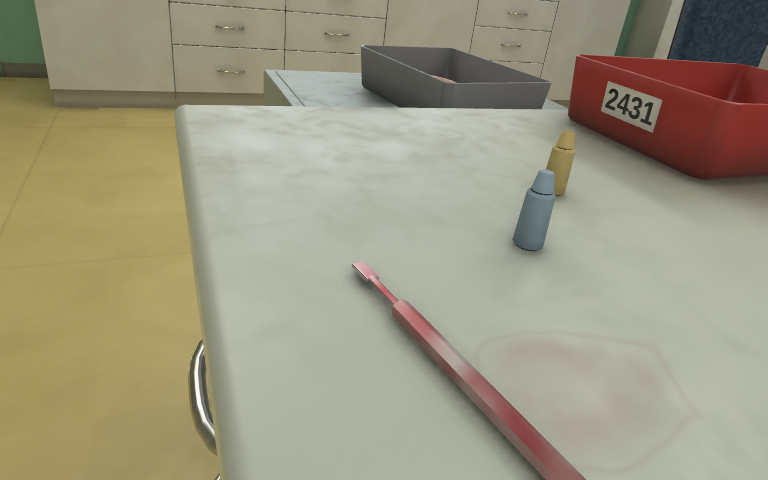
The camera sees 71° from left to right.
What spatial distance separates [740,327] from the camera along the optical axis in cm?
22.8

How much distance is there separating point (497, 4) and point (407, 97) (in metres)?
2.75

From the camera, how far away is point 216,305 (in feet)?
0.66

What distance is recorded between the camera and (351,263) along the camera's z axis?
239mm

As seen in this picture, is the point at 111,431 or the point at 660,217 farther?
the point at 111,431

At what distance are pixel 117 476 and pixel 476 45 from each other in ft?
9.57

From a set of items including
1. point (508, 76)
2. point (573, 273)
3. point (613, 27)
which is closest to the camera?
point (573, 273)

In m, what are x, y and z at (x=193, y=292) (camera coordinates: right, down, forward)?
(-0.502, 0.138, 1.413)

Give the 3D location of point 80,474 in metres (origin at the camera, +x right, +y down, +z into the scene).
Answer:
(-0.521, 0.402, 0.919)

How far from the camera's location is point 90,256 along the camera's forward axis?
1.51 meters

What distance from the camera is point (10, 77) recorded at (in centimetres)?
297.0

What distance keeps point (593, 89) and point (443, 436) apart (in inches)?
15.97

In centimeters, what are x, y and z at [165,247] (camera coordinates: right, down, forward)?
(-65.0, 2.2, 159.3)

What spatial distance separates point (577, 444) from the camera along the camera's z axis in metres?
0.16

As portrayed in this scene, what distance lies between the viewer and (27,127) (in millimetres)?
2329

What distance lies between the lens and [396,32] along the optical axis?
296.7cm

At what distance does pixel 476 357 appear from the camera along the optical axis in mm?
192

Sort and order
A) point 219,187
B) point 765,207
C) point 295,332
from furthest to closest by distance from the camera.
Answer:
1. point 765,207
2. point 219,187
3. point 295,332

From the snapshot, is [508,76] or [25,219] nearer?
[508,76]

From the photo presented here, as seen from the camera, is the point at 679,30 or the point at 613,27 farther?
the point at 613,27

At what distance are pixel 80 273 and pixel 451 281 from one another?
4.801 feet

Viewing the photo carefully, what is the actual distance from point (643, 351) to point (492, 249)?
8.4cm

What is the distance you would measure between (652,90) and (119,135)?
2415 mm
